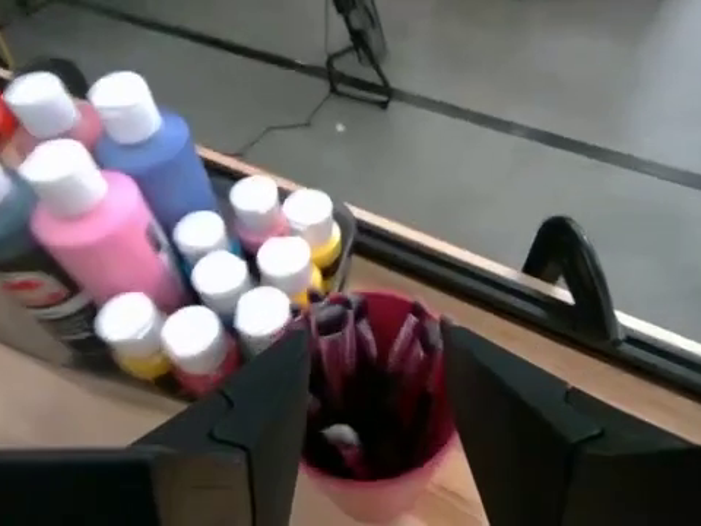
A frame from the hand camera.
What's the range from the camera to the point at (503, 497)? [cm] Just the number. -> 7.8
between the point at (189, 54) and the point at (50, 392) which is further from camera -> point at (189, 54)
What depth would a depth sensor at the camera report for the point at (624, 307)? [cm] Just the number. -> 128.5
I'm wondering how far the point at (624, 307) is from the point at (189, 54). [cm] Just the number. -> 207.7
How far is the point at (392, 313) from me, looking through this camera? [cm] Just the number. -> 19.9
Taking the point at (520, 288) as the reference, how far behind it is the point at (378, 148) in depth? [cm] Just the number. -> 139.5
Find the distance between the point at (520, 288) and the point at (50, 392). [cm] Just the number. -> 32.8
